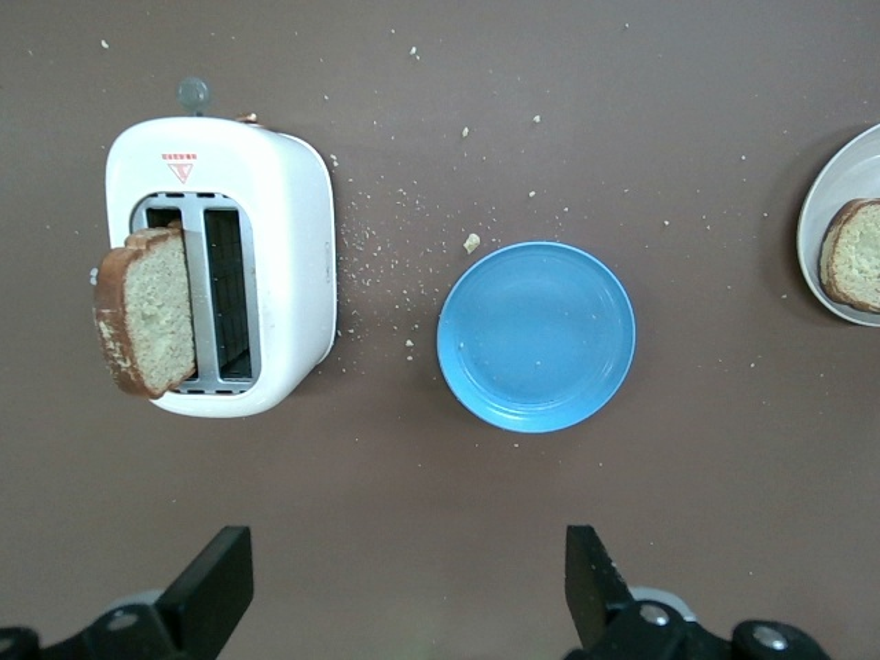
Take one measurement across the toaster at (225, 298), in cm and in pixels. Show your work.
Physical span: about 21.6 cm
Edge pixels: (214, 117), (233, 415)
Apparent span = sqrt((233 - 214)^2 + (415 - 117)^2) = 299 px
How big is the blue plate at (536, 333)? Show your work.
Physical span: about 19.6 cm
Edge pixels: (437, 337), (634, 337)
Apparent span = 634 - 437 = 197 px
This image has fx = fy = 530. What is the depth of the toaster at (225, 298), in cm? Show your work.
Distance = focal length * physical span / apparent span = 530 * 21.6 / 299 = 38.3 cm
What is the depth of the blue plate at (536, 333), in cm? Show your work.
Distance = focal length * physical span / apparent span = 530 * 19.6 / 197 = 52.7 cm
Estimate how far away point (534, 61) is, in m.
0.49
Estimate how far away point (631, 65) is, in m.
0.49
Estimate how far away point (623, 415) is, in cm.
57.5
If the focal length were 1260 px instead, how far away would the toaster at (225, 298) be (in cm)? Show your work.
Distance = focal length * physical span / apparent span = 1260 * 21.6 / 299 = 91.0 cm
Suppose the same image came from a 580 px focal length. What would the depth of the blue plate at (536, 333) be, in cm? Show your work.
Distance = focal length * physical span / apparent span = 580 * 19.6 / 197 = 57.7 cm
